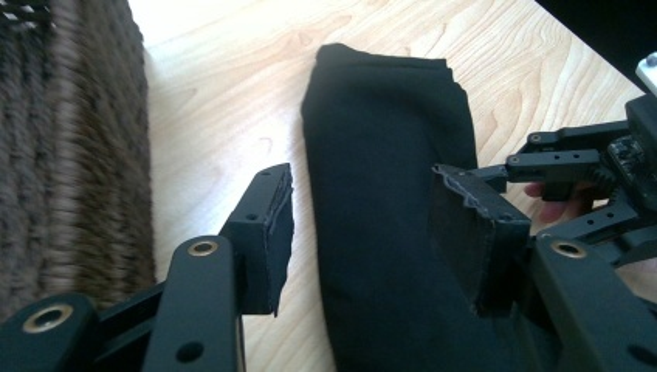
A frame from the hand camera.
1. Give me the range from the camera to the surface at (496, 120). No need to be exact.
approx. 307 millimetres
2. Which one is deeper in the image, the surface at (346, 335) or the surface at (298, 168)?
the surface at (298, 168)
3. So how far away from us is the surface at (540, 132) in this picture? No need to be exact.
approx. 226 millimetres
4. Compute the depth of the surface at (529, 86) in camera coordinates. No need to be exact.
approx. 337 millimetres
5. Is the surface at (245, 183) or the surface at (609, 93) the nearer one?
the surface at (245, 183)
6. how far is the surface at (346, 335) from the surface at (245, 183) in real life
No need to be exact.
approx. 115 millimetres
